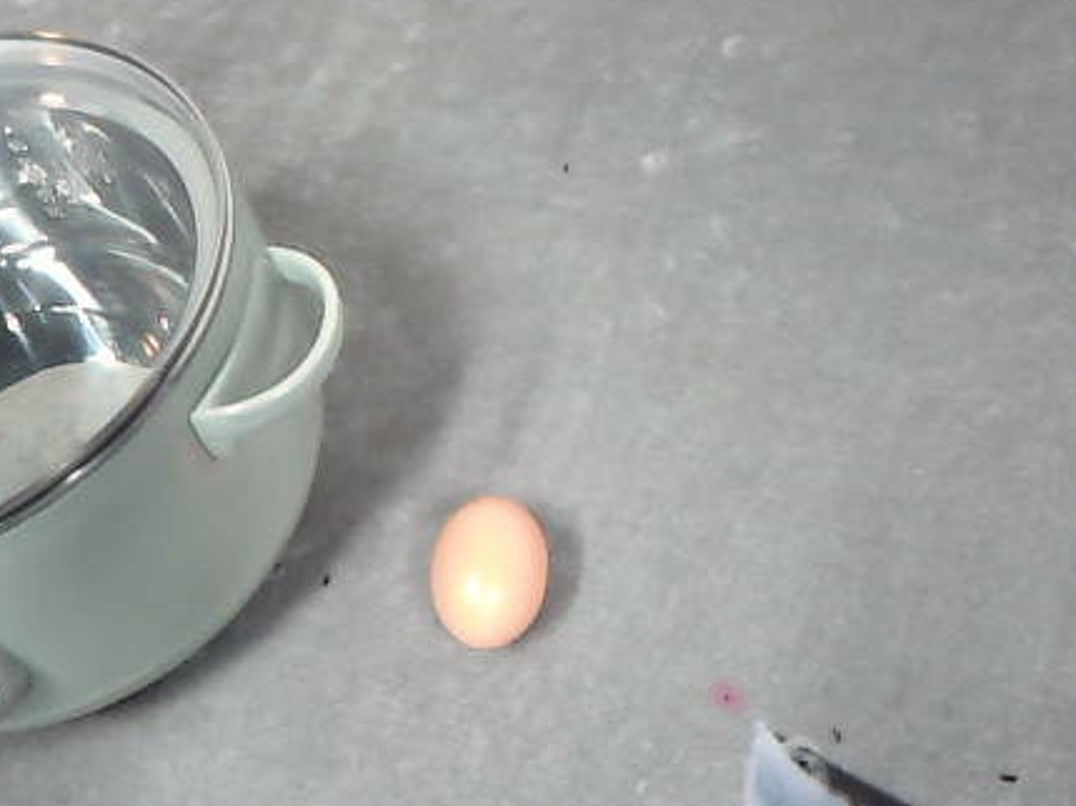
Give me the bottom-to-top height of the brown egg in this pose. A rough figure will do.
4 cm

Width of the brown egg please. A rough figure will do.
4 cm

